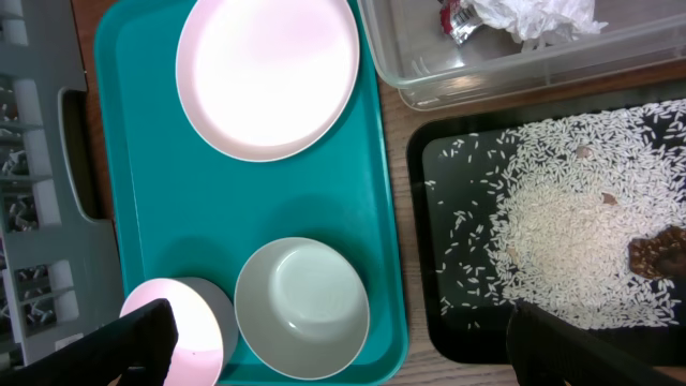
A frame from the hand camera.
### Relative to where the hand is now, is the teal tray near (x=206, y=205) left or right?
From what I can see, left.

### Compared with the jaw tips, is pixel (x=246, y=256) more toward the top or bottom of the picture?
Pixel (x=246, y=256) is nearer the top of the picture than the jaw tips.

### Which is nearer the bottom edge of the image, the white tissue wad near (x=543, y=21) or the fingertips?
The fingertips are nearer the bottom of the image than the white tissue wad near (x=543, y=21).

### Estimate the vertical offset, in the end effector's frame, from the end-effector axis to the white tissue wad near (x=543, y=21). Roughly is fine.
Shift 8 cm up.

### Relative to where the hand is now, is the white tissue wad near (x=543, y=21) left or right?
From what I can see, right.

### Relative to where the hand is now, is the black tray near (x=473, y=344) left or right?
From what I can see, right.

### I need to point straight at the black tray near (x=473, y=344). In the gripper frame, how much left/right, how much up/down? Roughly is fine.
It's 11 cm right and 17 cm down.

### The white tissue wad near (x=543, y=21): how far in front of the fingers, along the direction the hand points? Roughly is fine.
18 cm ahead.

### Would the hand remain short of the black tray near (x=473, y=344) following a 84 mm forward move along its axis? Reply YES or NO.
YES

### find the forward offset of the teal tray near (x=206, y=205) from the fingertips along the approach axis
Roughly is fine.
About 25 cm along the axis.

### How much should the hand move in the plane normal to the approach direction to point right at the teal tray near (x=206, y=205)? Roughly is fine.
Move 14 cm left and 9 cm down.

